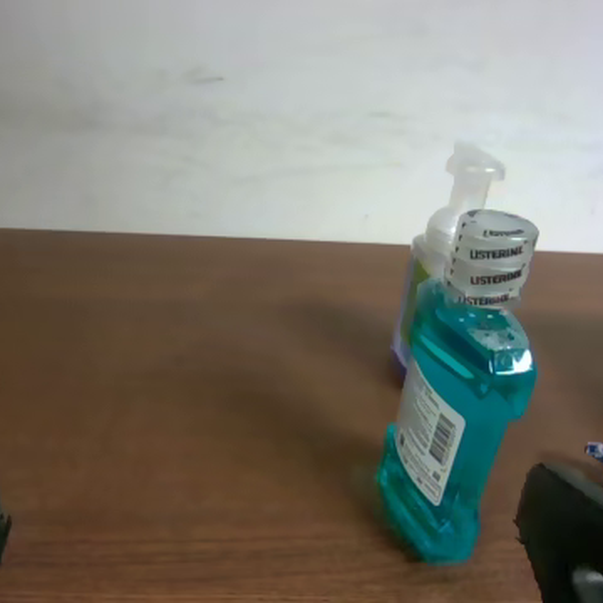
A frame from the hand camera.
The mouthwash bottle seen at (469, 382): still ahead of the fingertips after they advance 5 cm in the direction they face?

Yep.

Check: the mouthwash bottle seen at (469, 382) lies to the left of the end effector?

Nope.

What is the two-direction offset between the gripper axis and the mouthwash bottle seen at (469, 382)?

8.5 cm to the right, 5.7 cm down.

